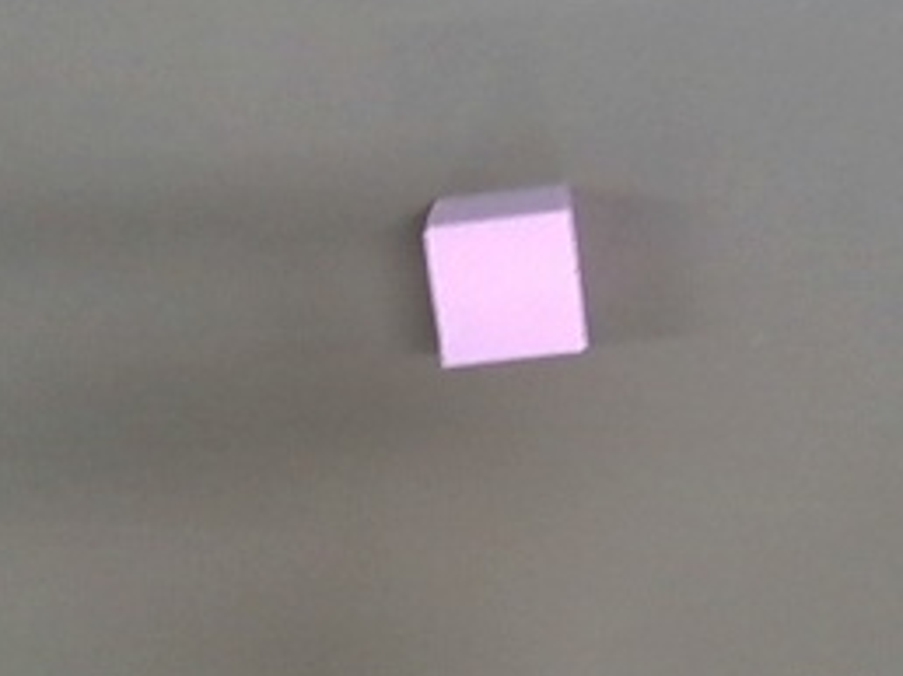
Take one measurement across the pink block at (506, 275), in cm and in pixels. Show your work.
Actual span ≈ 6.1 cm
Endpoints: (432, 284), (578, 268)
Span in the image = √((578 − 432)² + (284 − 268)²) = 147 px
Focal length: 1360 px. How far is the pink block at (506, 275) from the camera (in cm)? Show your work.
Distance from the camera = focal length × actual span ÷ span in the image = 1360 × 6.1 ÷ 147 = 56.4 cm
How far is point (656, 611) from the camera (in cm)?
64.9
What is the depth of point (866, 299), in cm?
61.3
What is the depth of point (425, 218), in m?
0.616
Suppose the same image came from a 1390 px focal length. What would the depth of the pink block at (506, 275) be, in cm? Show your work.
Distance from the camera = focal length × actual span ÷ span in the image = 1390 × 6.1 ÷ 147 = 57.7 cm
